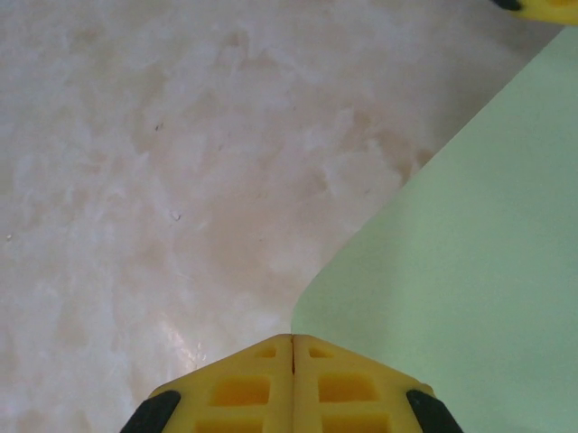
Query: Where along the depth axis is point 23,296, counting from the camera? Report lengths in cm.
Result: around 18.7 cm
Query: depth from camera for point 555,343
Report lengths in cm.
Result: around 11.5 cm
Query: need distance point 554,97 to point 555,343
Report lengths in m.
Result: around 0.096 m
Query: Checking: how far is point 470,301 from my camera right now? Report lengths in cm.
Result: around 12.6 cm
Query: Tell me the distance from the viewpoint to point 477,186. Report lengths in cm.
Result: around 13.9 cm
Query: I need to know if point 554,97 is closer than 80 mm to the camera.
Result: nope
